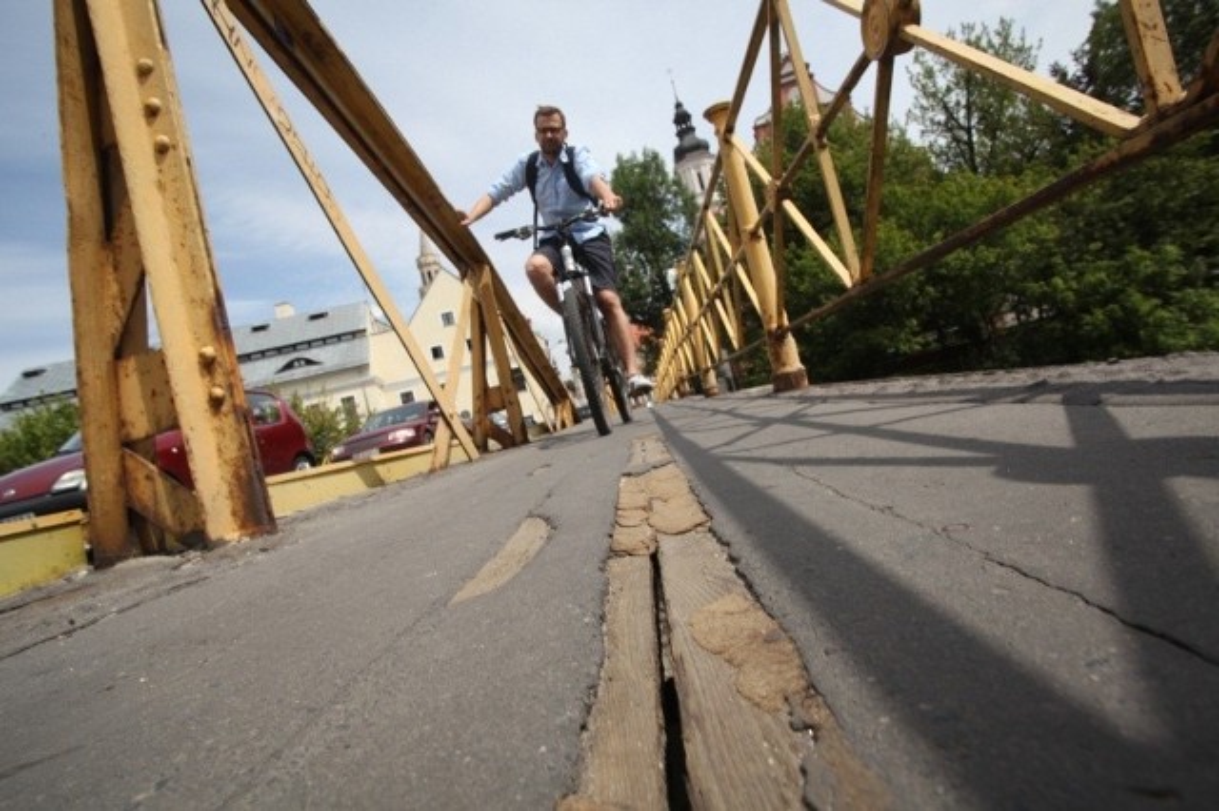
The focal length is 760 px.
The width across the man riding bicycle at <560, 202> works out to eighty-six centimetres.
From the viewpoint of this photo, the bicycle at <583, 322> is three hundred ninety-nine centimetres away.
